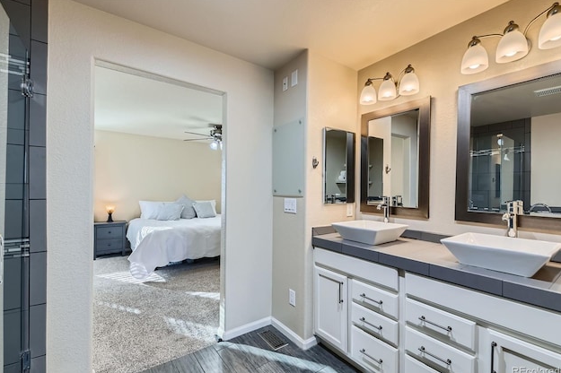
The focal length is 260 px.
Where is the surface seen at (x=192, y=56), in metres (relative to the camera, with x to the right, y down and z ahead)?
(-0.69, -1.02, 2.05)

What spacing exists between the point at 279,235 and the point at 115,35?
1.93 m

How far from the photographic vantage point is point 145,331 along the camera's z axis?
7.68 ft

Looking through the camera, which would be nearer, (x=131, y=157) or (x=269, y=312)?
(x=269, y=312)

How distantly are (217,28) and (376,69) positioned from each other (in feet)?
4.54

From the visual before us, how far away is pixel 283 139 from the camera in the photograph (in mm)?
2349

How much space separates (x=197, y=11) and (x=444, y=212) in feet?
7.11

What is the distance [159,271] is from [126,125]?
272 cm

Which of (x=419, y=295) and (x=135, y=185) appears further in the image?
(x=135, y=185)

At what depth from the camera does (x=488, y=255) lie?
46.9 inches

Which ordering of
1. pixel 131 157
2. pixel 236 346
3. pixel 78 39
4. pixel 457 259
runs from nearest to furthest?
pixel 457 259
pixel 78 39
pixel 236 346
pixel 131 157

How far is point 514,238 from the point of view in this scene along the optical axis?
146 cm

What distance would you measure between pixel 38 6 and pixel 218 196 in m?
5.33

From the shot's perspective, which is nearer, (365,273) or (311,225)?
(365,273)

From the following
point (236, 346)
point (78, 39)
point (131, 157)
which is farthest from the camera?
point (131, 157)

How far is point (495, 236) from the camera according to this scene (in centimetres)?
154

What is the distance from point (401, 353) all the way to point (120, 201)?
18.4 feet

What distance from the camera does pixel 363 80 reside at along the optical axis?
7.95 feet

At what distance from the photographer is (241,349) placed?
2.10m

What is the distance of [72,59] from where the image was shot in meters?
1.60

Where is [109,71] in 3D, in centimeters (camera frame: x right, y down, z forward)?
(-167, -112, 254)

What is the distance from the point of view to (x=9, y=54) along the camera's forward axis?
1.37 m

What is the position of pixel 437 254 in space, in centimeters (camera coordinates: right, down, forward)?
(94, 41, 154)
